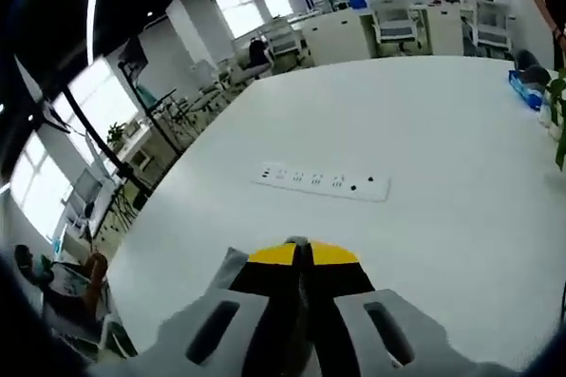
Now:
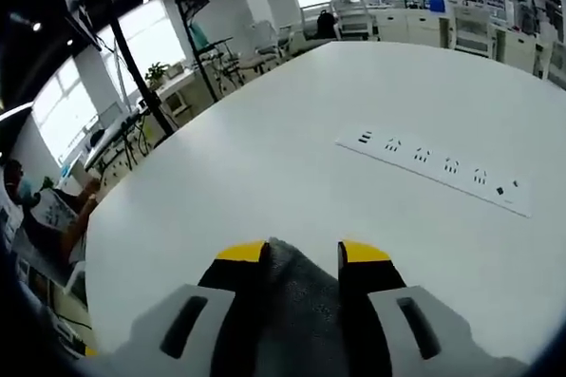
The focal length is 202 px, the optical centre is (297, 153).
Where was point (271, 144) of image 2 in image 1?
[215, 191]
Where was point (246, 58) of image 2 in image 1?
[193, 100]
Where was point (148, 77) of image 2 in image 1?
[109, 139]
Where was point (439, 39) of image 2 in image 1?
[364, 36]
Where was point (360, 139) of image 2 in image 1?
[263, 175]
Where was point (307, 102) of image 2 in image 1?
[234, 152]
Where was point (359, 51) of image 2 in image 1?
[274, 89]
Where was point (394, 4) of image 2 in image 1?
[322, 8]
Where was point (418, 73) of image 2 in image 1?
[313, 102]
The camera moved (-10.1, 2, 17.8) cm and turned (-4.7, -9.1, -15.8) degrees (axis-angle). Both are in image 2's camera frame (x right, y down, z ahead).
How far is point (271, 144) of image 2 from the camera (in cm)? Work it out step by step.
Match in image 1: (215, 191)
Lens distortion: too large to triangulate
Estimated depth ≈ 32.7 cm
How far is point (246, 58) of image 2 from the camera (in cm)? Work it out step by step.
Match in image 1: (193, 100)
Lens distortion: too large to triangulate
Estimated depth ≈ 293.0 cm
